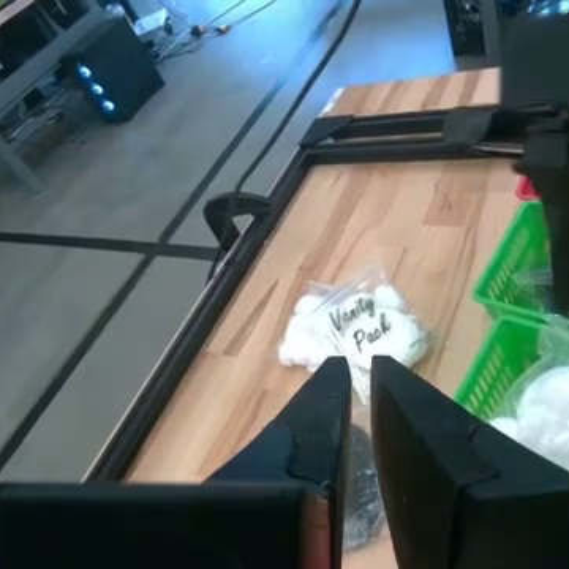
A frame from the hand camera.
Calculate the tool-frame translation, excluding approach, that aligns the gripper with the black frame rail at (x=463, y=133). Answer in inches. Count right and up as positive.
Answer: (2.6, 1.6)
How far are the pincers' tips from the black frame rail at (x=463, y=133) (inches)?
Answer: 7.8
